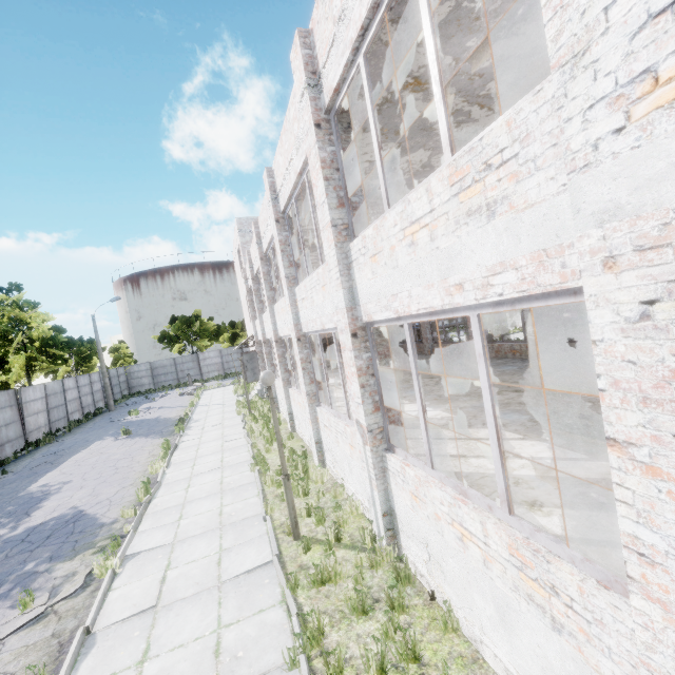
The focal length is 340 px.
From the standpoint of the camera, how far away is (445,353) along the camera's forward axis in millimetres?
20625

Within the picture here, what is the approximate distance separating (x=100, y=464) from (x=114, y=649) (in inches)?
466

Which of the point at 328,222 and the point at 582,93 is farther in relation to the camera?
the point at 328,222

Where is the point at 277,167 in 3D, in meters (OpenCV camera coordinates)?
(-1.62, -4.62, 9.16)

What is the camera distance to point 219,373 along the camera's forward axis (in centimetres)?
4631

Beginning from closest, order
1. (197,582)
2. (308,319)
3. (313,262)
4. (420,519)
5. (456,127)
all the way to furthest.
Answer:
(420,519) → (197,582) → (456,127) → (308,319) → (313,262)

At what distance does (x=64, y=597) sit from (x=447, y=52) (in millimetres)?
11392

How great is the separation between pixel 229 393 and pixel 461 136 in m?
26.0

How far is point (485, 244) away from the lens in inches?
112

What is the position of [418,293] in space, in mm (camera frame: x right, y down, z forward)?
(933, -506, 3904)

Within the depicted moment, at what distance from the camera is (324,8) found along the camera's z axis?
192 inches

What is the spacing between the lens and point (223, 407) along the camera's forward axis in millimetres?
22891

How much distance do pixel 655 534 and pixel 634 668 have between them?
4.19 feet

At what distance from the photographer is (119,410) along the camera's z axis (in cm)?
3022

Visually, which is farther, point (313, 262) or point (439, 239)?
point (313, 262)

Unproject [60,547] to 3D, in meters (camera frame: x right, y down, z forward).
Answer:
(-6.68, 5.08, 8.15)

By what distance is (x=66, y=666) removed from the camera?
15.3 ft

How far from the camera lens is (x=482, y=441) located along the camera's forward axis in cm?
711

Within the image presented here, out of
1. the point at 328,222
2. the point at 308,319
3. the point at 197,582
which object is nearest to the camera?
the point at 328,222

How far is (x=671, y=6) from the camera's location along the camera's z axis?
1414mm

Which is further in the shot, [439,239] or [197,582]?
[197,582]

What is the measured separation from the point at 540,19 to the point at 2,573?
1446 cm

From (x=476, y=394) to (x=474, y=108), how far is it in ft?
25.3
